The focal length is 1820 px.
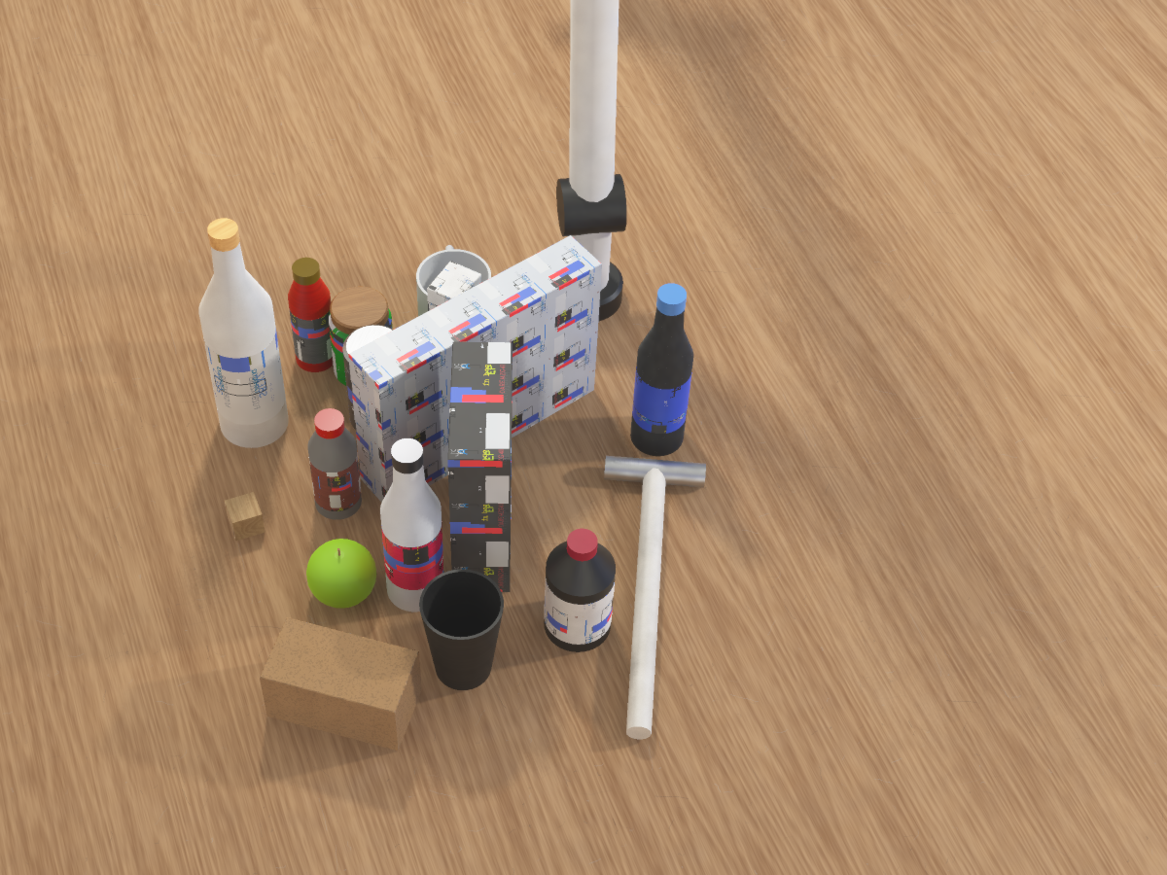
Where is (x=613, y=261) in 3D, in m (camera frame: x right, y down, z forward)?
(0.036, -0.215, 2.216)

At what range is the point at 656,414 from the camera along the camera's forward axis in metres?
1.972

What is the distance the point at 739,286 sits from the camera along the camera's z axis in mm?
2197

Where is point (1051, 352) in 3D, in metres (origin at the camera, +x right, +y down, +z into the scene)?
(0.553, -0.101, 2.148)

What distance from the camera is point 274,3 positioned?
98.62 inches

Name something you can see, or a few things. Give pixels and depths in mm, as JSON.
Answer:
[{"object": "box", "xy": [341, 683], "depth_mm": 1743}, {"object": "bottle", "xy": [662, 377], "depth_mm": 1924}]

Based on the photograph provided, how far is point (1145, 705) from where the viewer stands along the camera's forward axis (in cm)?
184.7

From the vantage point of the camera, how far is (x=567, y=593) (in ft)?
5.854

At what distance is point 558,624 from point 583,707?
86 millimetres

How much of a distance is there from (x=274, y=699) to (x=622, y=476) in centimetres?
45.9

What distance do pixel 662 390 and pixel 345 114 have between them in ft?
2.262

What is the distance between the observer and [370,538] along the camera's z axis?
1943mm

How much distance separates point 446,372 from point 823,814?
22.83 inches

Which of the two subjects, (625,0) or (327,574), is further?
(625,0)

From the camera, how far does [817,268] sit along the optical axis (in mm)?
2221

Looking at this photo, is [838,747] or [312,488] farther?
[312,488]

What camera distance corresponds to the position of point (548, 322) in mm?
1930
